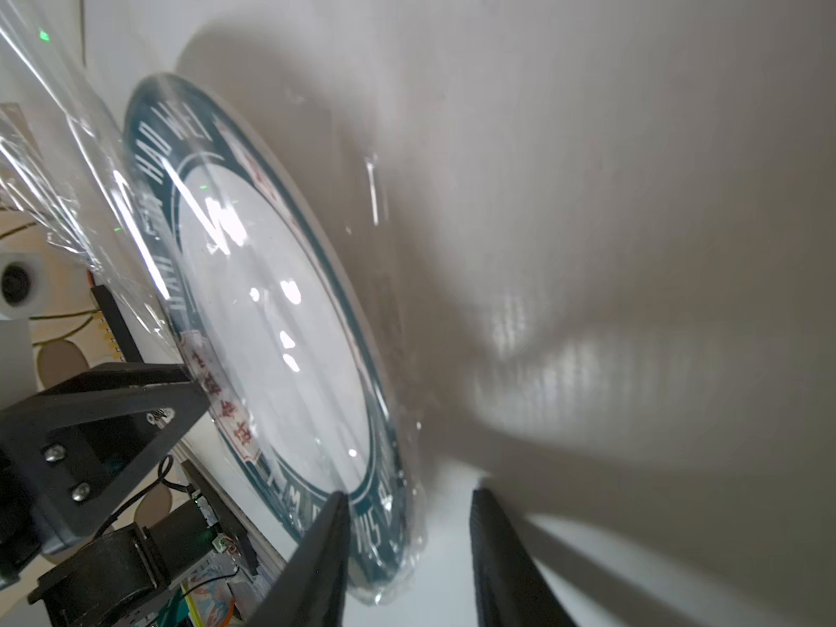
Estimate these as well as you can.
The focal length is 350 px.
Report the depth value at the plastic wrap at [168, 199]. Roughly is fine.
0.14 metres.

Q: lateral offset of the plastic wrap at [168, 199] from the end effector's fingertips. Roughly is fine.
Left by 0.09 metres.

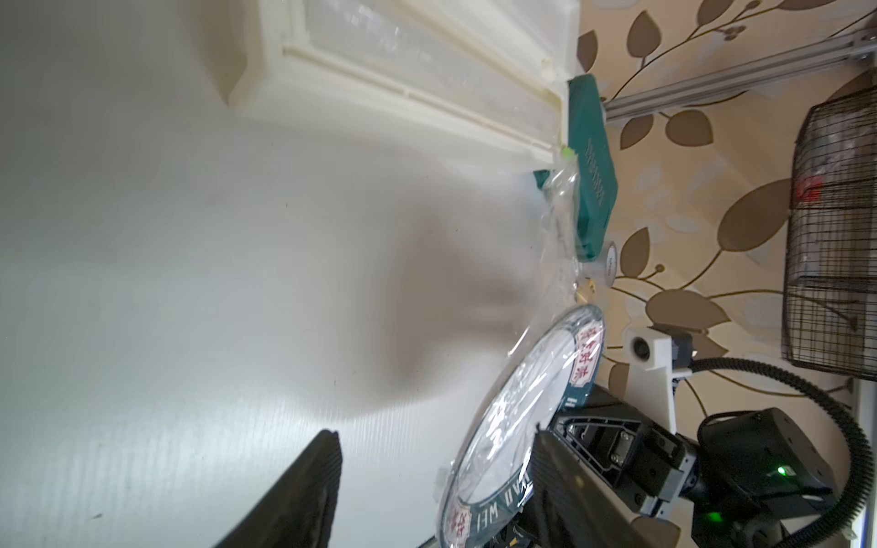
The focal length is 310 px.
Report the depth value at the plastic wrap at [546, 381]. Roughly is fine.
0.22 metres.

Q: lateral offset of the plastic wrap at [546, 381] from the end effector's fingertips. Roughly is fine.
Right by 0.08 metres.

